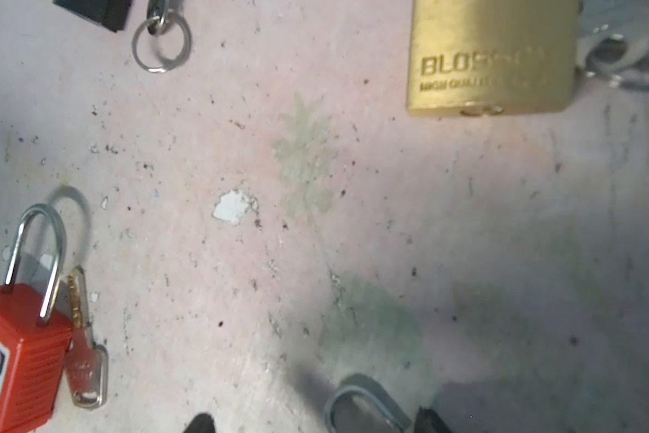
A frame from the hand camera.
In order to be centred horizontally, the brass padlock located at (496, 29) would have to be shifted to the left.
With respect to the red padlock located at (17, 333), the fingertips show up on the right side of the frame.
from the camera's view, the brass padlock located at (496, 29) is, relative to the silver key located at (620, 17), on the left.
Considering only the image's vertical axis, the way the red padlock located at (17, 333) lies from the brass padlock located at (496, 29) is down.
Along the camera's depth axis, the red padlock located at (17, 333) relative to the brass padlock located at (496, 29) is farther.
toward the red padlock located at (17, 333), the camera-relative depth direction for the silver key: farther
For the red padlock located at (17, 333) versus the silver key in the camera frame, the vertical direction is down.
